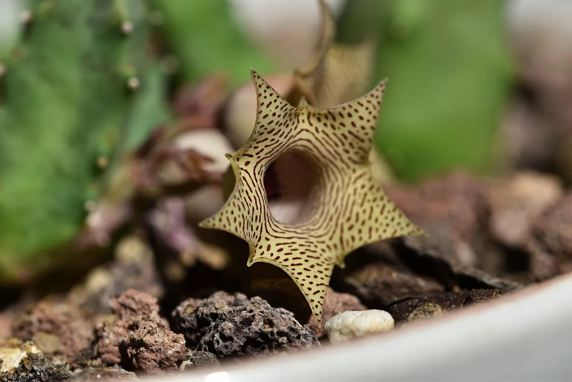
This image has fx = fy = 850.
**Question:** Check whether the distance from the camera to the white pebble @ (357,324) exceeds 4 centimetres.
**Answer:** yes

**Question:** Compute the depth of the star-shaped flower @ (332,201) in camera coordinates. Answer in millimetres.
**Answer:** 99 millimetres

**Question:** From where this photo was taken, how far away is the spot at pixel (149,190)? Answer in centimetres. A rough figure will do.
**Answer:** 12 centimetres

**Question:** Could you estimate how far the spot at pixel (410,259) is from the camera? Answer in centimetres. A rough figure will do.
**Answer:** 11 centimetres

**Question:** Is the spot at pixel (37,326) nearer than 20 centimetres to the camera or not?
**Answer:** yes

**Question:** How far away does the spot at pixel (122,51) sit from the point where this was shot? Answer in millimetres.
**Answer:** 112 millimetres

